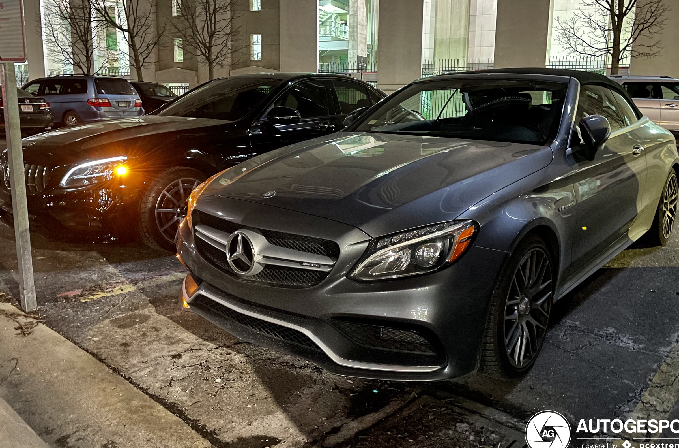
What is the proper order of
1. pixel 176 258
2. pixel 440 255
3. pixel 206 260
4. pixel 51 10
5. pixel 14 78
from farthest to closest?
pixel 51 10 > pixel 176 258 > pixel 14 78 > pixel 206 260 > pixel 440 255

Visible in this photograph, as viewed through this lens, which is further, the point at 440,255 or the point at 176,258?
the point at 176,258

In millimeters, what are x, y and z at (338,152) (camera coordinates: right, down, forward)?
(-8, -438, 3735)

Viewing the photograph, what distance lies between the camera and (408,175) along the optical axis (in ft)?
10.2

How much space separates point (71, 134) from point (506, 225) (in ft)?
13.6

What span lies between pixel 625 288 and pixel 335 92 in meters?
3.49

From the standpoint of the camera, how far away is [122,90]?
1686 cm

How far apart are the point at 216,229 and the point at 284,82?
3249mm

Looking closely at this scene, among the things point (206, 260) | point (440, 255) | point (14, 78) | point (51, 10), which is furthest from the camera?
point (51, 10)

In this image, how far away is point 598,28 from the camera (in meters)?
21.8

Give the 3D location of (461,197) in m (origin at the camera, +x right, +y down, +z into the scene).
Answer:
(0.56, -0.12, 2.80)

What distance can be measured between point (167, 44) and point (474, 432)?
1337 inches

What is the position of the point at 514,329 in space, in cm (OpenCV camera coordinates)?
(85, 51, 297)

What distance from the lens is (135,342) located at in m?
3.57

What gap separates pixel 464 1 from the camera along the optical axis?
30.6 meters

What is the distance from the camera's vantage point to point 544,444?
8.46ft

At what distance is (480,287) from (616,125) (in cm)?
236

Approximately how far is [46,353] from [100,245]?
7.78ft

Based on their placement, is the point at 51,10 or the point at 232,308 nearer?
the point at 232,308

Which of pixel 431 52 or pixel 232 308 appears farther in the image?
pixel 431 52

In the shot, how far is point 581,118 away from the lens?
378 centimetres

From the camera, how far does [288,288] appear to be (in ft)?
8.94

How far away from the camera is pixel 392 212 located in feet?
8.85
